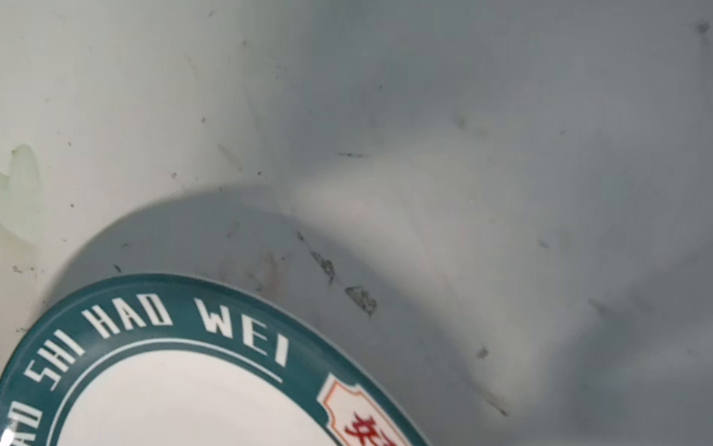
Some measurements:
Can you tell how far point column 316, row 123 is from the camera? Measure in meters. 0.134 meters
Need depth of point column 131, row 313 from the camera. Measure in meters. 0.138 meters
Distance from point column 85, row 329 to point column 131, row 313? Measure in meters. 0.020 meters
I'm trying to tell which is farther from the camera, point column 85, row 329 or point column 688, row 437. Point column 85, row 329
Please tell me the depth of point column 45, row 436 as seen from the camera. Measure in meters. 0.155 meters
